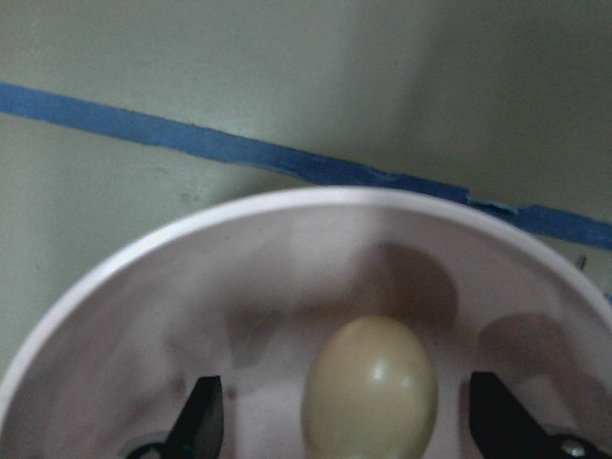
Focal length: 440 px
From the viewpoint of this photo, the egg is 131 millimetres away.
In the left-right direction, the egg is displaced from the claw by 6 millimetres to the right.
